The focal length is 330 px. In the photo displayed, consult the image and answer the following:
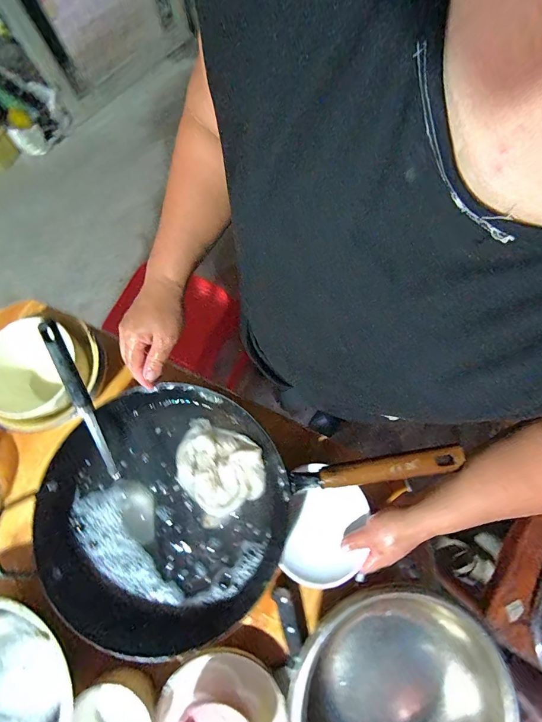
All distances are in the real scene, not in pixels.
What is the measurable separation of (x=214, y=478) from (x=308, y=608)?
9.68 inches

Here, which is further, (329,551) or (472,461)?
(329,551)

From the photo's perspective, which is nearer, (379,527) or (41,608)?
(379,527)

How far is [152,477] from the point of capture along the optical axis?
51.4 cm

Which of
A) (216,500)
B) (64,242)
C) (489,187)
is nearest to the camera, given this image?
(489,187)

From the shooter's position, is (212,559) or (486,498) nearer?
(486,498)

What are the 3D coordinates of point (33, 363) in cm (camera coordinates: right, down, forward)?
(-39.8, 0.3, 55.9)

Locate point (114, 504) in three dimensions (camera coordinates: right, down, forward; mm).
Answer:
(-236, 216, 503)

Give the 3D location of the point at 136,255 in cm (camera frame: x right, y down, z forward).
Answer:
(-59.6, -46.5, 147.2)

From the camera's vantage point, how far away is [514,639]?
28.70 inches

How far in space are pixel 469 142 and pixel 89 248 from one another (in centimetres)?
162.4

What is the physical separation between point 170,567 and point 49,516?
19.2 centimetres

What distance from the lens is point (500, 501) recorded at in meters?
0.359

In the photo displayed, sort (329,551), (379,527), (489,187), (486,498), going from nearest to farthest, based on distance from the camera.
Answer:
(489,187) < (486,498) < (379,527) < (329,551)

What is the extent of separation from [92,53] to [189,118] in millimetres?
1684

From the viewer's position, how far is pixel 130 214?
1.493 meters

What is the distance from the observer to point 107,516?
49.9 centimetres

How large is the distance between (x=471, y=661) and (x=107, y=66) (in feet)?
7.593

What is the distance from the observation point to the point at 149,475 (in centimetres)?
51.5

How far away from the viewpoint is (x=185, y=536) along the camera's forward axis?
1.623 ft

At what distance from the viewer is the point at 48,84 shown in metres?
1.542

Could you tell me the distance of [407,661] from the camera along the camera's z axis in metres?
0.483

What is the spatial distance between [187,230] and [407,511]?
1.415 ft
